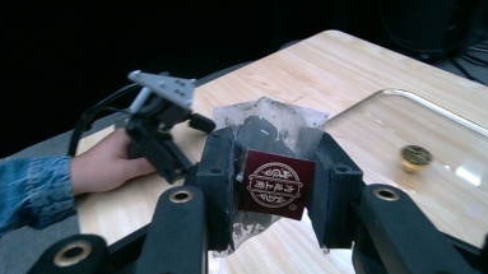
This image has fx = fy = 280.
Query: Does the width of the maroon label at (278, 176) exceed 1 centimetre? Yes or no?
Result: yes
